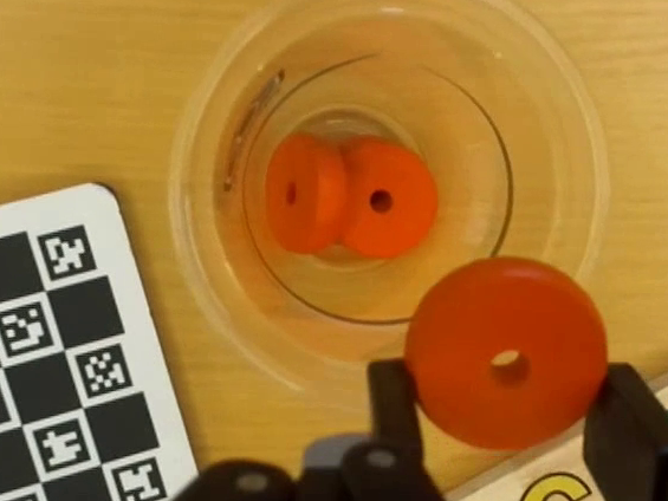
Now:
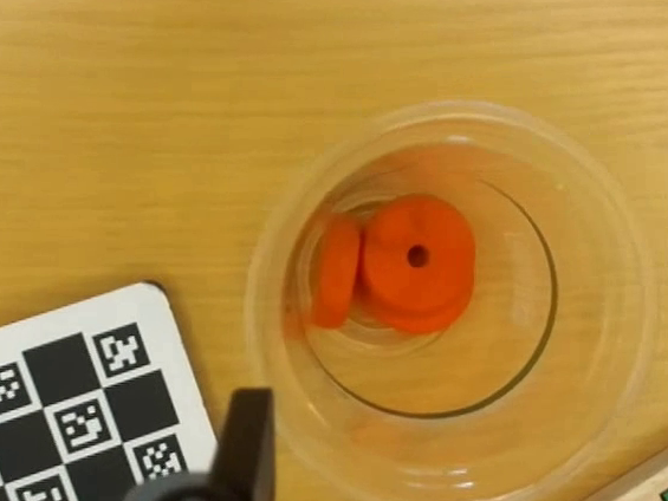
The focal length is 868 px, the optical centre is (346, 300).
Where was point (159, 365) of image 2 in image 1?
[105, 271]
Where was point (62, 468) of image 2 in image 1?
[0, 372]
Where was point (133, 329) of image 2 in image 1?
[79, 231]
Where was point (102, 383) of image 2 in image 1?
[45, 286]
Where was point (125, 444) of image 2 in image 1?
[67, 351]
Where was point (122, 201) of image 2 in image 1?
[75, 99]
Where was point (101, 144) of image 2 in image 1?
[55, 38]
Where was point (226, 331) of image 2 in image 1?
[178, 241]
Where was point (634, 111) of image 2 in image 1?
[612, 36]
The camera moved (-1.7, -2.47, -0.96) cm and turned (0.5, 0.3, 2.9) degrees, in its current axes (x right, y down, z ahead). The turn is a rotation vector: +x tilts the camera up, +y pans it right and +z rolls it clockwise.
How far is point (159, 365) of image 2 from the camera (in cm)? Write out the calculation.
Same point in image 1: (105, 271)
Lens distortion: small
Without the rotation = (105, 271) rotated by (-0.5, -0.3, -2.9) degrees = (99, 291)
Shift in y = 291 - 365 = -74 px
Pixels from centre = 291 - 300 = -9 px
Depth = (focal length * move down - pixels from centre * move ahead) / shift = (868 * (-2.47) - (-9) * (-0.96)) / (-74) = (-2143.96 - 8.64) / (-74) = -2152.6 / (-74) = 29.1 cm
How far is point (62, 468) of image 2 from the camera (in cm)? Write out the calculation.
Same point in image 1: (0, 372)
Lens distortion: small
Without the rotation = (0, 372) rotated by (-0.5, -0.3, -2.9) degrees = (-1, 397)
Shift in y = 397 - 468 = -71 px
Pixels from centre = 397 - 300 = 97 px
Depth = (focal length * move down - pixels from centre * move ahead) / shift = (868 * (-2.47) - 97 * (-0.96)) / (-71) = (-2143.96 - (-93.12)) / (-71) = -2050.84 / (-71) = 28.9 cm
